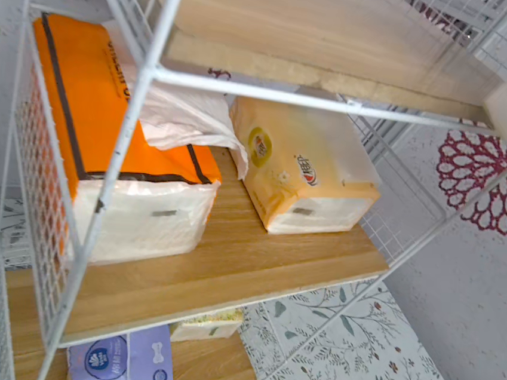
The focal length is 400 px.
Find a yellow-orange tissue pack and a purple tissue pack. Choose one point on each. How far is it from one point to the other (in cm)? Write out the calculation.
Yellow-orange tissue pack: pixel (312, 175), depth ≈ 31.1 cm
Purple tissue pack: pixel (120, 373), depth ≈ 38.7 cm
Offset in the image plane ≈ 24.0 cm
Depth offset = 38.7 - 31.1 = 7.6 cm
Total distance = √(offset in the image plane² + depth offset²) = √(24.0² + 7.6²) = 25.2 cm
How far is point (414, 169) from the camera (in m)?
0.781
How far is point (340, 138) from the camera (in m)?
0.344
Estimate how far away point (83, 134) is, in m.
0.209
